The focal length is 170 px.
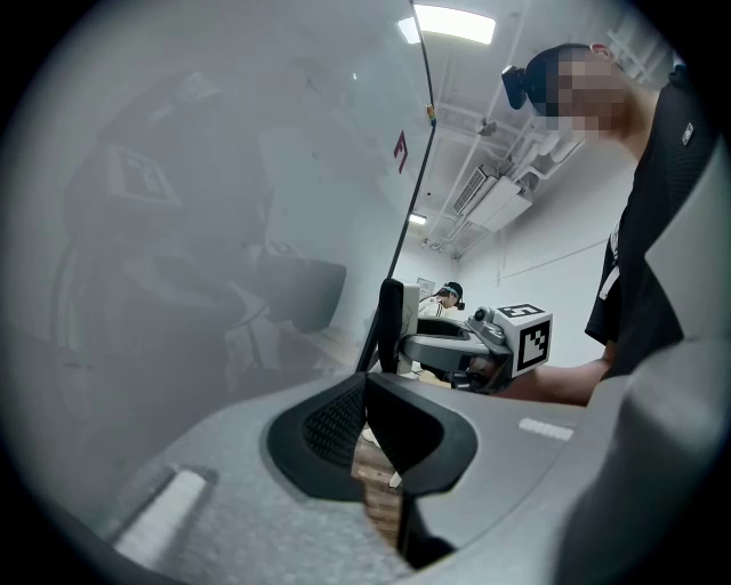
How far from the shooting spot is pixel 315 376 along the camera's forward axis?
19.1 cm

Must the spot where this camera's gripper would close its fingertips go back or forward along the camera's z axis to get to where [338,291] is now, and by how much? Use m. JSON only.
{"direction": "forward", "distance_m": 0.079}

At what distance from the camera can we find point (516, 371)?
15.0 cm

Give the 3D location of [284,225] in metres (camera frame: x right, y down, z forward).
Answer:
(-0.053, -0.042, 0.103)

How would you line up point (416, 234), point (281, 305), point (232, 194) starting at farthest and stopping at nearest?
point (416, 234) > point (281, 305) > point (232, 194)

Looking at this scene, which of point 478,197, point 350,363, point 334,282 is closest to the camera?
point 334,282

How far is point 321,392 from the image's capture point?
0.264ft

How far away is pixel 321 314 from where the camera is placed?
0.557 feet

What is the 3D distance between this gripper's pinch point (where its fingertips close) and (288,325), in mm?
78

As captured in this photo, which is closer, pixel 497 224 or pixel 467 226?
pixel 497 224

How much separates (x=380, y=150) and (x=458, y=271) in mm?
4707

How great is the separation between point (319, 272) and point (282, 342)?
0.067m

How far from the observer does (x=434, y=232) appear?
3783 millimetres

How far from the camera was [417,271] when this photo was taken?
4334 mm

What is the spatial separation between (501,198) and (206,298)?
2764mm

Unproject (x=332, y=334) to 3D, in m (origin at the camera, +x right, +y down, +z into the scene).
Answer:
(-0.040, 0.054, 0.203)

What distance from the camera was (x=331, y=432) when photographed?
0.237 ft

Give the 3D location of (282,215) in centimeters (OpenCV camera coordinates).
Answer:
(-5.3, -4.8, 9.9)

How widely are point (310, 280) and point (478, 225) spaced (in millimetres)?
3822

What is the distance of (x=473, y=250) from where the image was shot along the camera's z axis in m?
3.566

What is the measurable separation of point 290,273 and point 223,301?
1.98 inches

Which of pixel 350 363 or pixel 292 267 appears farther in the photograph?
pixel 350 363

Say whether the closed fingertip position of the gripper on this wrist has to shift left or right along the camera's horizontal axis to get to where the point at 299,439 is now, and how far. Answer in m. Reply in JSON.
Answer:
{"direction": "left", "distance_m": 0.032}

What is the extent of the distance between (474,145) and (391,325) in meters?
2.249

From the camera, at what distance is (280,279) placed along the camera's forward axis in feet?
0.370

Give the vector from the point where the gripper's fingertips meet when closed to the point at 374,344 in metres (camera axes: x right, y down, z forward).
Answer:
(0.009, 0.062, 0.243)

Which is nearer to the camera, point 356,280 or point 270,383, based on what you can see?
point 270,383
